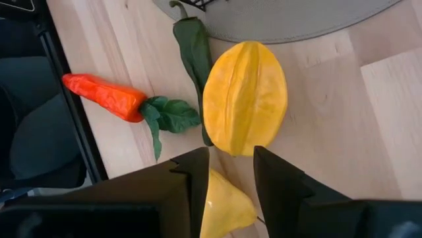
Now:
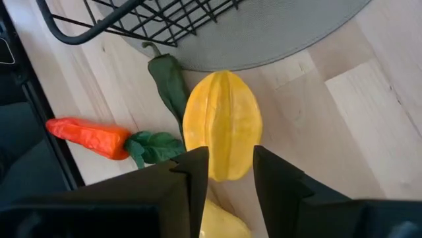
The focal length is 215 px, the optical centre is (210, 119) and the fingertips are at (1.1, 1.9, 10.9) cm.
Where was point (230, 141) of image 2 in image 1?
[251, 116]
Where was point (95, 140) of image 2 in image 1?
[111, 99]
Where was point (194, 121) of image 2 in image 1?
[216, 91]
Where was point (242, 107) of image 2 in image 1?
[269, 82]
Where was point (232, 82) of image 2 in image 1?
[262, 55]
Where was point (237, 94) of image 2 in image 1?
[266, 68]
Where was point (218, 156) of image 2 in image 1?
[237, 129]
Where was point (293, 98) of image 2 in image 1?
[322, 80]
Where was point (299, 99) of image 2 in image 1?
[328, 82]
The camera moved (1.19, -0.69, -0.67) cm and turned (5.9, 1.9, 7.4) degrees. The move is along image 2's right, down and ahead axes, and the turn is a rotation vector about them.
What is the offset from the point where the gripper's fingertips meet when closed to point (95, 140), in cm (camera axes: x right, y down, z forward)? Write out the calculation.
Match in image 1: (111, 99)
Lens distortion: small
With the camera's turn undone = (111, 99) rotated by (-5.9, -1.9, -7.4) degrees = (102, 135)
Parallax in x = 102 − 95 = 7 px, too small to triangulate
Depth by eye ≈ 25.3 cm
Right of the camera = (x − centre x) × depth / focal length = (95 − 210) × 25.3 / 215 = -13.5 cm
Down from the camera = (y − centre y) × depth / focal length = (140 − 119) × 25.3 / 215 = 2.5 cm
Offset = (right, down, depth) − fingertips = (-13.5, 2.5, 25.3) − (1.1, 1.9, 10.9) = (-14.6, 0.6, 14.4) cm
Between the fingers? no
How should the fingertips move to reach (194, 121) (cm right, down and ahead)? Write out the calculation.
Match in image 1: (216, 91)
Lens distortion: small
With the camera's turn undone = (216, 91) rotated by (-5.9, -1.9, -7.4) degrees = (207, 113)
Parallax in x = 207 − 194 = 13 px
Pixels from centre = 207 − 210 = -3 px
Depth = (focal length × move right − pixels from centre × move ahead) / parallax = (215 × 1.19 − (-3) × (-0.67)) / 13 = (255.85 − 2.01) / 13 = 253.84 / 13 = 19.5 cm
Right of the camera = (x − centre x) × depth / focal length = (194 − 210) × 19.5 / 215 = -1.5 cm
Down from the camera = (y − centre y) × depth / focal length = (121 − 119) × 19.5 / 215 = 0.2 cm
Offset = (right, down, depth) − fingertips = (-1.5, 0.2, 19.5) − (1.1, 1.9, 10.9) = (-2.6, -1.7, 8.6) cm
Between the fingers? no
